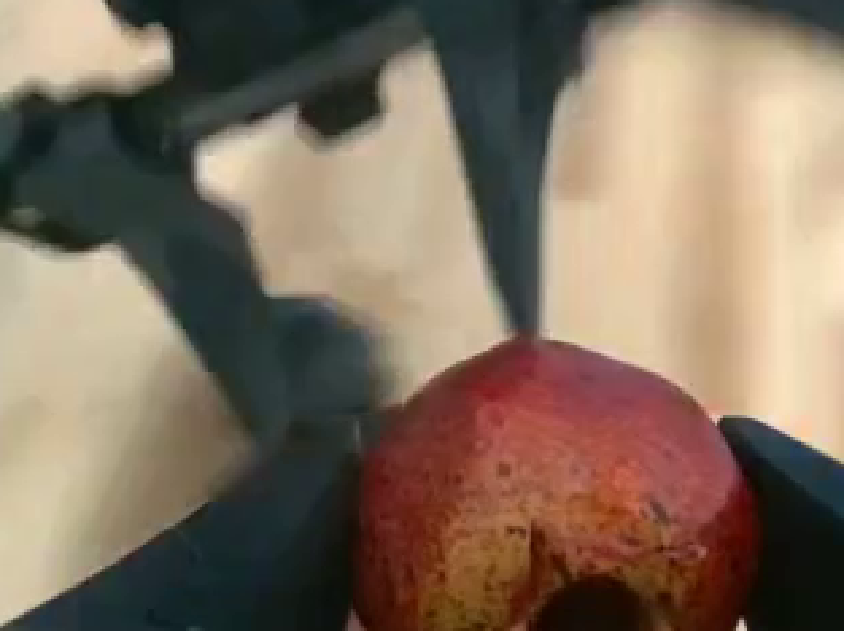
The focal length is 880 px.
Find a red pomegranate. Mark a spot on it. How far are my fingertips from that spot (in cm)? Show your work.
Where the fingertips would meet: at (553, 457), depth ≈ 11.0 cm
Red pomegranate: at (559, 537), depth ≈ 8.2 cm
Forward = object depth - fingertip depth = 8.2 - 11.0 = -2.8 cm
Right of the fingertips ≈ -0.2 cm
Down from the fingertips ≈ 0.3 cm
Distance = √(forward² + right² + down²) = √((-2.8)² + (-0.2)² + 0.3²) = 2.8 cm
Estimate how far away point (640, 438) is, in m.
0.089
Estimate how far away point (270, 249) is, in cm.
40.4
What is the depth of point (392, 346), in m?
0.391
